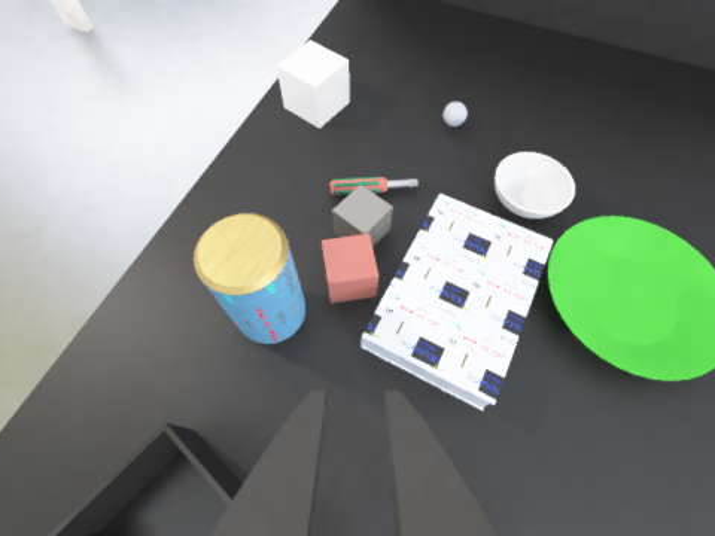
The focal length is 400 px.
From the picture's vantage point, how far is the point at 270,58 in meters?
1.486

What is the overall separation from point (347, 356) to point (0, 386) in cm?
102.4

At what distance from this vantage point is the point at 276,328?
1.104 ft

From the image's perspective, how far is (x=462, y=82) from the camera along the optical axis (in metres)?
0.540

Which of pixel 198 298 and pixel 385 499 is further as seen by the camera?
pixel 198 298

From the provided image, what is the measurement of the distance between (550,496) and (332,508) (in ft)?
0.568

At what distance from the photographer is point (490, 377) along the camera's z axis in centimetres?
32.6

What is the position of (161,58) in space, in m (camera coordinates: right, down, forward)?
(-0.732, -0.780, 1.480)

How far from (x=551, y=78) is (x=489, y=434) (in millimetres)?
479

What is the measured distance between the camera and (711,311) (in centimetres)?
37.3

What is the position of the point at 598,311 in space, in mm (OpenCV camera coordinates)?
(233, 43, 384)

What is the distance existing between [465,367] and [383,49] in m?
0.466

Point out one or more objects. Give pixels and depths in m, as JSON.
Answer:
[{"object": "screwdriver", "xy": [371, 183], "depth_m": 0.437}, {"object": "bowl", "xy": [534, 185], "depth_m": 0.455}, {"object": "block", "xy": [350, 268], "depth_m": 0.357}, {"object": "book", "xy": [459, 301], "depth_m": 0.356}, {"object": "can", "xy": [252, 276], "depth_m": 0.267}, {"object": "plate", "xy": [641, 298], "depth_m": 0.391}]

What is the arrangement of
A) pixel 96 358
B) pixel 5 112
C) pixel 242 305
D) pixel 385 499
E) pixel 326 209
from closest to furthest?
pixel 242 305 < pixel 385 499 < pixel 96 358 < pixel 326 209 < pixel 5 112

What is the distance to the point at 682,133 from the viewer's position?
0.501 meters

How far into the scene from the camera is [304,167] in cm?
46.9

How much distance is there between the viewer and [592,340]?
358 millimetres
